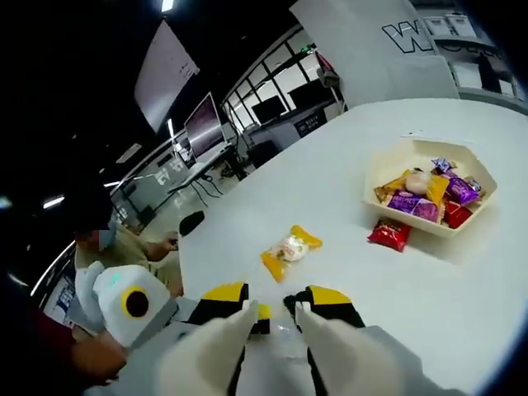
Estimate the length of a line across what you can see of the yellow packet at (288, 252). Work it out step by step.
Real span: about 7.0 cm
Edges: (268, 270), (309, 234)
Span in the image = sqrt((309 - 268)^2 + (270 - 234)^2) = 55 px
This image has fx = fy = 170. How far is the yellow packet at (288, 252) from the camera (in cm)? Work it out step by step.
Depth = focal length * real span / span in the image = 170 * 7.0 / 55 = 21.6 cm
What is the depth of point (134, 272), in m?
0.094
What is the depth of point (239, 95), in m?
4.526
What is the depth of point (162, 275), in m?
0.594
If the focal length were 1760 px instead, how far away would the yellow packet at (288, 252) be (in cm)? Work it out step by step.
Depth = focal length * real span / span in the image = 1760 * 7.0 / 55 = 224.0 cm
